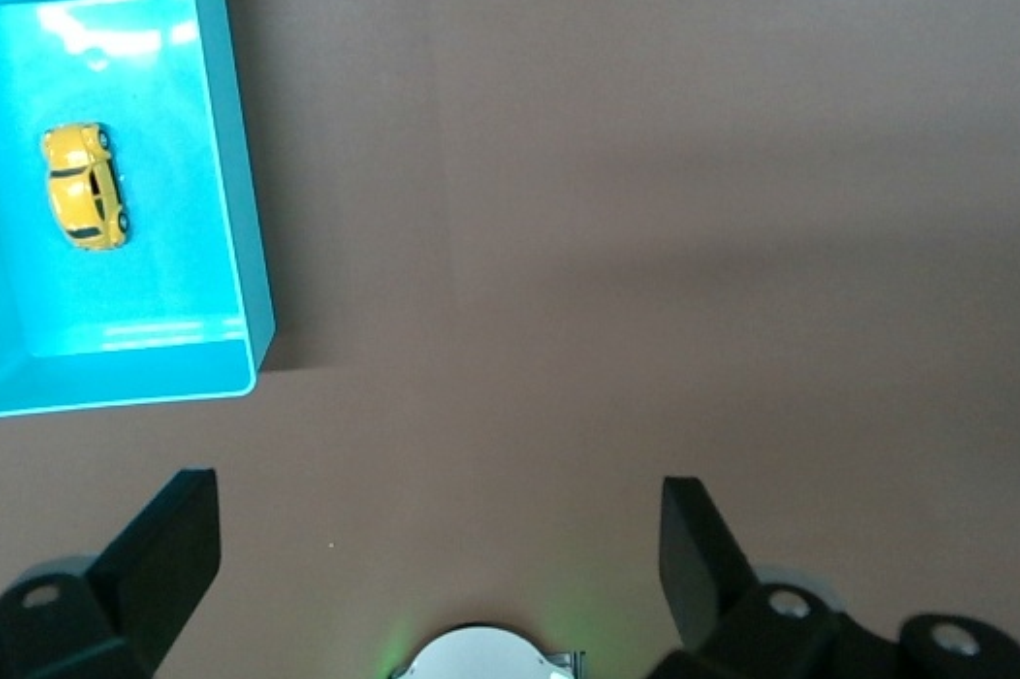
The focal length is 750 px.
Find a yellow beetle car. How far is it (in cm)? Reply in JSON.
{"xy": [88, 208], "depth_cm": 60.5}
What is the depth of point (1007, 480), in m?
0.713
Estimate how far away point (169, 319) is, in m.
0.657
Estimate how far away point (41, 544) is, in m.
0.700
